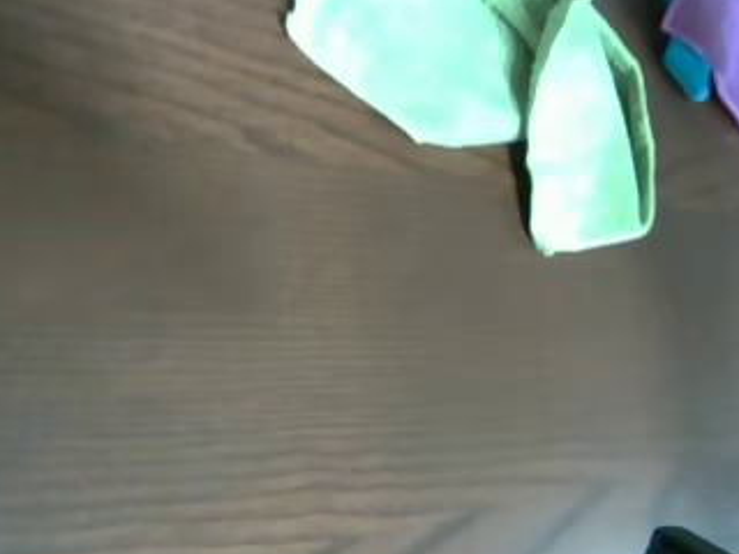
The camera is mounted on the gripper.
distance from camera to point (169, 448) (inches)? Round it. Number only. 12
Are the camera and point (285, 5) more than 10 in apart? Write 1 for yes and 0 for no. 1
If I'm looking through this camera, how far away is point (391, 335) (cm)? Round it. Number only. 38
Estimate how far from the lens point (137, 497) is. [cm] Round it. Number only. 29
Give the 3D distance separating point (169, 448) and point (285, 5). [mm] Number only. 226
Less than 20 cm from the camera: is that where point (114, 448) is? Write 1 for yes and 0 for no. 0
